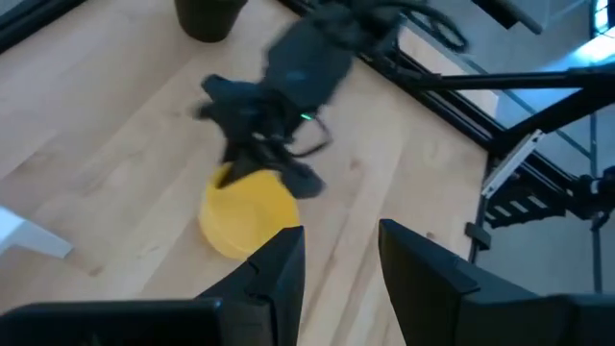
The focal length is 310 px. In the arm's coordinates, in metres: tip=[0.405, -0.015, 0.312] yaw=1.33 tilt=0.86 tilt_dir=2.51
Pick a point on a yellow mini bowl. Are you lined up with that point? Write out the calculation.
Yellow mini bowl: at (248, 210)
Where the gripper would land, going straight down: (213, 292)
Gap right in the image ≈ 0.027 m
Gap up in the image ≈ 0.096 m
Image right, in the arm's axes = (cos(yaw), sin(yaw)) = (cos(1.33), sin(1.33)) = (0.238, 0.971)
Image up, in the arm's axes = (-sin(yaw), cos(yaw)) = (-0.971, 0.238)
Move = gap right * image right + gap up * image up = 0.027 * (0.238, 0.971) + 0.096 * (-0.971, 0.238) = (-0.087, 0.049) m
New position = tip + move = (0.405, -0.015) + (-0.087, 0.049) = (0.318, 0.034) m
Distance to move = sqrt((-0.087)^2 + 0.049^2) = 0.100 m
Lined up (within 0.02 m)? 0.100 >= 0.02, so no
